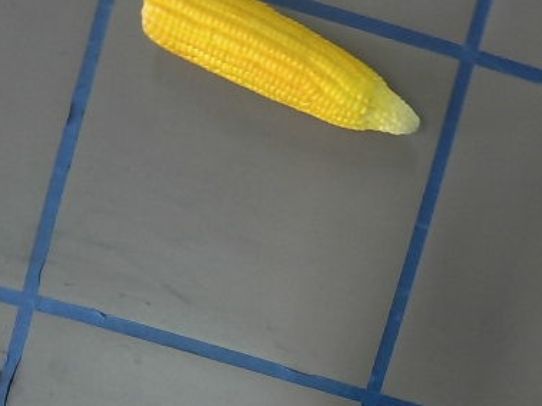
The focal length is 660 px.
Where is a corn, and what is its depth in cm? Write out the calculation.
Location: (198, 17)
Opposite edges: (263, 95), (298, 22)
Apparent size = sqrt((298 - 263)**2 + (95 - 22)**2) = 81 px
Real size ~ 4.7 cm
Depth = focal length * real size / apparent size = 660 * 4.7 / 81 = 38.3 cm
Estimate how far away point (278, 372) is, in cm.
44.8
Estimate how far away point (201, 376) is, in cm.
44.7
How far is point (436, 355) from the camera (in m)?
0.45
